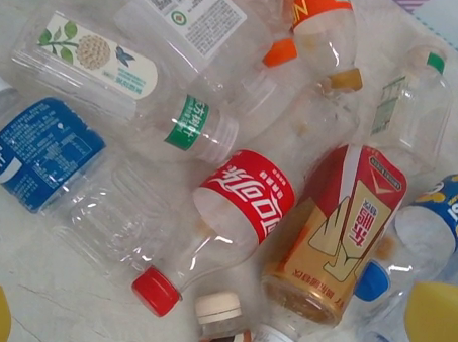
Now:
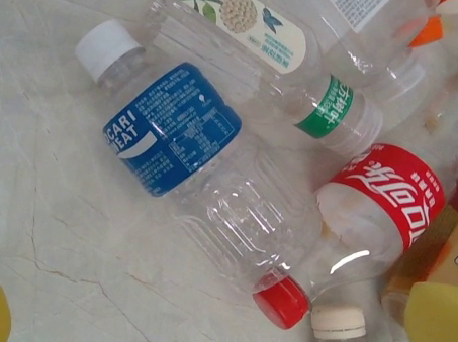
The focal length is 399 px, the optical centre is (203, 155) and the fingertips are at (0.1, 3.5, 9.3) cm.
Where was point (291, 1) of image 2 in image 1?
[147, 38]
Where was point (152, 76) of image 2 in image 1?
[16, 111]
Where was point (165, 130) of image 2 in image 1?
[28, 155]
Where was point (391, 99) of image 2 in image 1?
[251, 111]
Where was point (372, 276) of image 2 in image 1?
[236, 263]
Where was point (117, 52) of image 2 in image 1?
out of view
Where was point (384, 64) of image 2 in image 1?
[236, 82]
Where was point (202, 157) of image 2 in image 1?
[62, 175]
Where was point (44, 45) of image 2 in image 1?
out of view
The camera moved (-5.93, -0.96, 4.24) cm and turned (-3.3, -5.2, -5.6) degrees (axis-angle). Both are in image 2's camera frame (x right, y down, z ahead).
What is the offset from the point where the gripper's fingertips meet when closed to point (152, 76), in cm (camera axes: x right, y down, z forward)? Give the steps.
Match in image 1: (16, 111)
Lens distortion: small
Without the rotation = (16, 111) rotated by (3.3, 5.2, 5.6) degrees = (63, 74)
Parallax in x = 63 - 152 = -89 px
Pixels from centre = 63 - 203 = -140 px
Depth = (focal length × move right - pixels from centre × move ahead) / parallax = (399 × (-5.93) - (-140) × 4.24) / (-89) = (-2366.07 - (-593.6)) / (-89) = -1772.47 / (-89) = 19.9 cm
Right of the camera = (x - centre x) × depth / focal length = (152 - 203) × 19.9 / 399 = -2.5 cm
Down from the camera = (y - centre y) × depth / focal length = (76 - 155) × 19.9 / 399 = -3.9 cm
Offset = (right, down, depth) - fingertips = (-2.5, -3.9, 19.9) - (0.1, 3.5, 9.3) = (-2.6, -7.4, 10.6) cm
If I closed now, would that point be between the fingertips? no
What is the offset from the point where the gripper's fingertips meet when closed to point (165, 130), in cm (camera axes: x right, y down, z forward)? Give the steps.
Match in image 1: (28, 155)
Lens distortion: small
Without the rotation = (28, 155) rotated by (3.3, 5.2, 5.6) degrees = (71, 118)
Parallax in x = 71 - 165 = -94 px
Pixels from centre = 71 - 203 = -132 px
Depth = (focal length × move right - pixels from centre × move ahead) / parallax = (399 × (-5.93) - (-132) × 4.24) / (-94) = (-2366.07 - (-559.68)) / (-94) = -1806.39 / (-94) = 19.2 cm
Right of the camera = (x - centre x) × depth / focal length = (165 - 203) × 19.2 / 399 = -1.8 cm
Down from the camera = (y - centre y) × depth / focal length = (130 - 155) × 19.2 / 399 = -1.2 cm
Offset = (right, down, depth) - fingertips = (-1.8, -1.2, 19.2) - (0.1, 3.5, 9.3) = (-1.9, -4.7, 9.9) cm
If I closed now, would that point be between the fingertips? no
